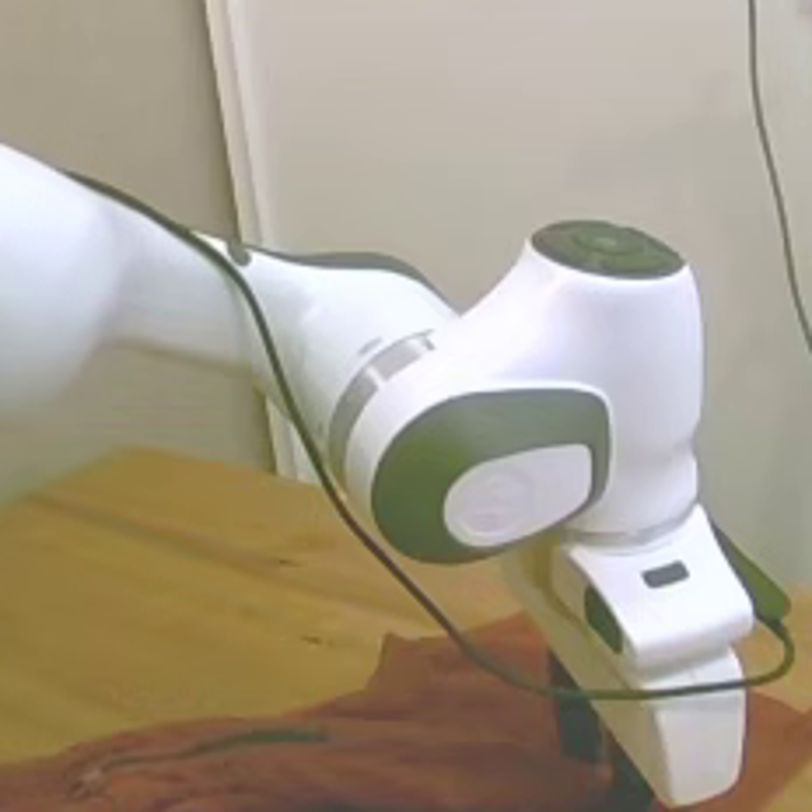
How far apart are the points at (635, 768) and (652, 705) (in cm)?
10.0
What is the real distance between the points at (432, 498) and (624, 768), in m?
0.233
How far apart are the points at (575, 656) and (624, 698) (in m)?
0.053
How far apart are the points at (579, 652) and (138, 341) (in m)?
0.283
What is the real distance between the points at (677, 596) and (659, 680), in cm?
3.8
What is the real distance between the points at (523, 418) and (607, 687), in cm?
19.0
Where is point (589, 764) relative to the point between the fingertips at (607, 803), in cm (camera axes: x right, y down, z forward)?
-0.6, -1.5, 1.9
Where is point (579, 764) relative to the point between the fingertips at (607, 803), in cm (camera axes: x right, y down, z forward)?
-1.3, -1.6, 1.6
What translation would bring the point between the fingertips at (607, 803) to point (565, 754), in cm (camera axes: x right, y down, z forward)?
-2.1, -2.3, 1.3
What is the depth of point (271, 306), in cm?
63.6
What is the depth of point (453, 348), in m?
0.580
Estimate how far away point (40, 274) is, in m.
0.451
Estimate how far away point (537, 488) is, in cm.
57.0
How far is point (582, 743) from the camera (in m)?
0.771
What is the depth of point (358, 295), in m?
0.641
